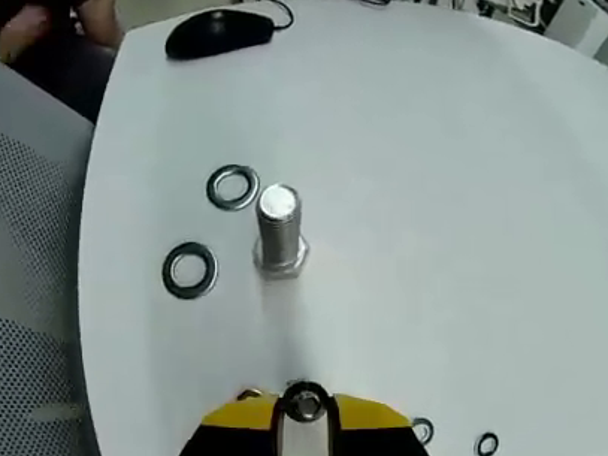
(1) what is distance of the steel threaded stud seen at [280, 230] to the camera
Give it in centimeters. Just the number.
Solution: 13.6
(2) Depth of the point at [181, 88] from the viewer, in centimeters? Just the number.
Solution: 25.4
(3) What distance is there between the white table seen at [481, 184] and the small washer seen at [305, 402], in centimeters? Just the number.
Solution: 21.1
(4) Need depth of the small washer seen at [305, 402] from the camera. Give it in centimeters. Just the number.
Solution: 11.3
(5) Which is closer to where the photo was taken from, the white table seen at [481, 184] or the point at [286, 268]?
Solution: point at [286, 268]
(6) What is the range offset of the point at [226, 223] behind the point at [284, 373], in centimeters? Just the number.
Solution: 3.7
